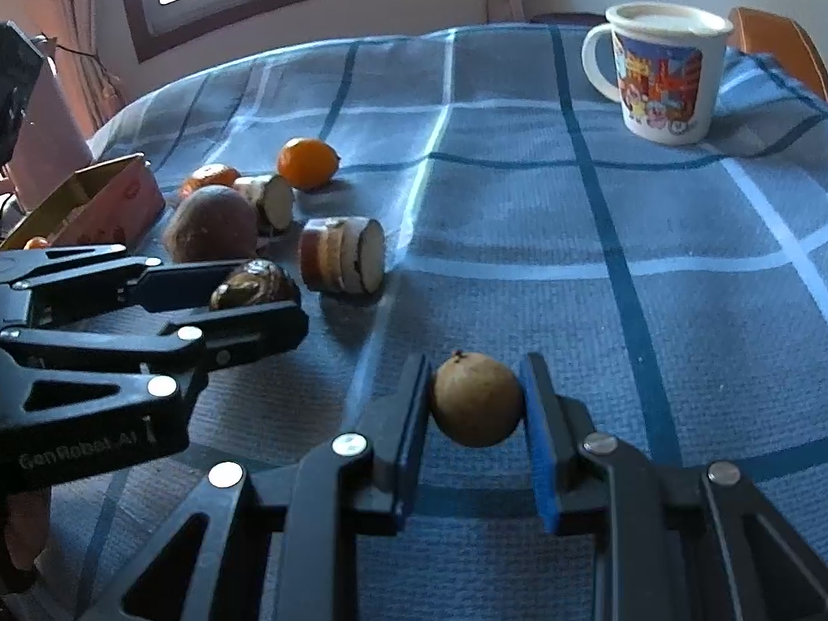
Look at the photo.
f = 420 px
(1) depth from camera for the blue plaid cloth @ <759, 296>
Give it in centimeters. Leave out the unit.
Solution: 15.9
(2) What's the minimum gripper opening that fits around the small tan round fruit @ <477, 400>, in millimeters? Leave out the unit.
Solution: 25
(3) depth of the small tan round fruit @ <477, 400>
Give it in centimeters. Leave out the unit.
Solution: 10.1
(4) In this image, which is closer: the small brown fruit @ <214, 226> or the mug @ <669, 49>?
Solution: small brown fruit
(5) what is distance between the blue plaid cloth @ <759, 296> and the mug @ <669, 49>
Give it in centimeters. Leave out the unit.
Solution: 17.3
